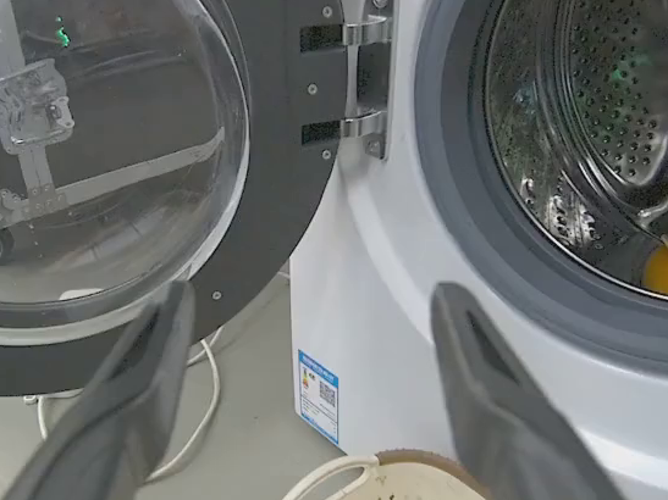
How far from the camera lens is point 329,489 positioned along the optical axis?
25.26 inches

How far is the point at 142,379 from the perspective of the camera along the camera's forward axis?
8.5 centimetres

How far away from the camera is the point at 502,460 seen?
80 millimetres

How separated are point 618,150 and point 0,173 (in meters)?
0.691

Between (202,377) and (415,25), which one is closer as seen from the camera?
(415,25)

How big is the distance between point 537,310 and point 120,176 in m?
0.321

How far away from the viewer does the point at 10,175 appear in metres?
0.340

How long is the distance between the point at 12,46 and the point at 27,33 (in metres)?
0.011

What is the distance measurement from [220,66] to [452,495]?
0.432 m

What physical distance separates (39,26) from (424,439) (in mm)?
485

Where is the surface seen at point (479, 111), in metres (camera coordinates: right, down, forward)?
(0.117, -0.112, 0.498)

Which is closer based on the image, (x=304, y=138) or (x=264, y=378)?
(x=304, y=138)

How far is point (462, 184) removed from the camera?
1.616 ft

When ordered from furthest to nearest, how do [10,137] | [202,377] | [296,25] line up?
[202,377] > [296,25] > [10,137]

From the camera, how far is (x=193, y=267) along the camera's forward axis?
0.401 m

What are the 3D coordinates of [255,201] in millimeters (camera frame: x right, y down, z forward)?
(-64, -38, 482)

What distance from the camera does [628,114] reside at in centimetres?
73.8

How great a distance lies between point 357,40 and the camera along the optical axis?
1.535 ft

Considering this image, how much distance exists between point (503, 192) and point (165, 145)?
305mm

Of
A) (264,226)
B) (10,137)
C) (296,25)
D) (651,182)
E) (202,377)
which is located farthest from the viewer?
(202,377)

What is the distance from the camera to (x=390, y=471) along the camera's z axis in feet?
1.845

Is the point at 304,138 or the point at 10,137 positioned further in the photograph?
the point at 304,138

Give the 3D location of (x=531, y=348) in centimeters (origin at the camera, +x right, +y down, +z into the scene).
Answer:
(15.6, 7.9, 48.2)
